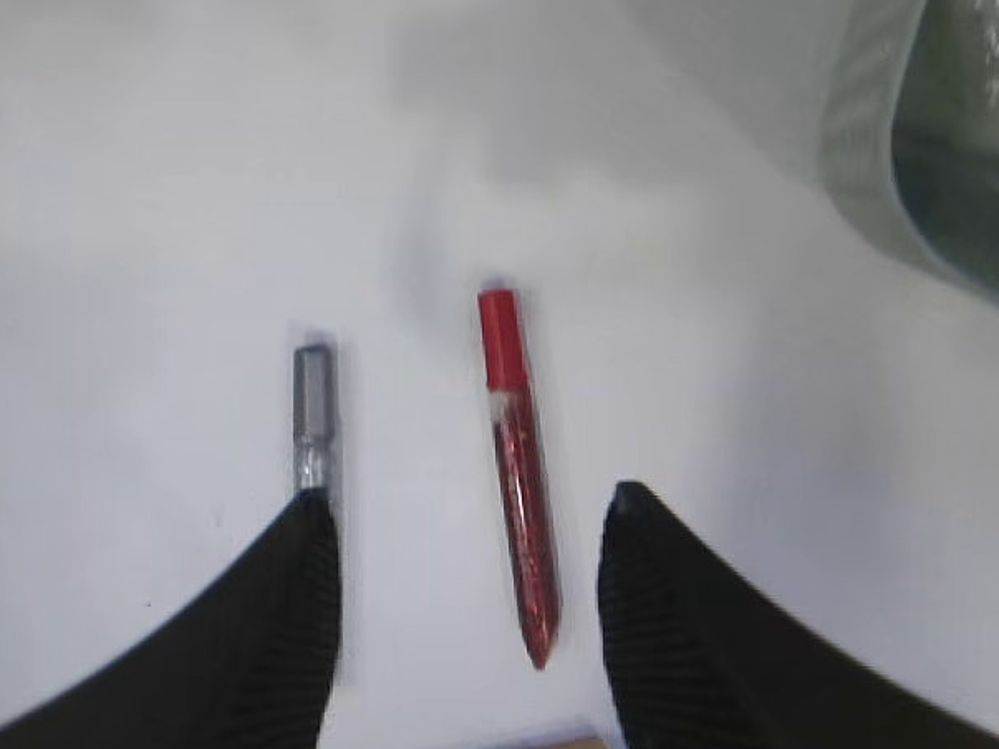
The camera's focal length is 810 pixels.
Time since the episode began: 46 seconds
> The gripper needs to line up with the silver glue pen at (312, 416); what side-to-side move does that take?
4.8 cm left
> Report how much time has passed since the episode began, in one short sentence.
46 seconds have passed since the episode began.
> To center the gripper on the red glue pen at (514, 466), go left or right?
right
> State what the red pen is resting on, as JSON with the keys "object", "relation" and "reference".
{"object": "red pen", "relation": "on", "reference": "white surface"}
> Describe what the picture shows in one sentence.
Two black gripper fingers reach over a white surface holding a red pen and a grey pen, with part of a greenish-grey container at the top right.
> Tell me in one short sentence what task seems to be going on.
The gripper seems to be about to pick up a pen.
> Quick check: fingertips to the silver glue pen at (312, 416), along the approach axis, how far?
13.5 cm
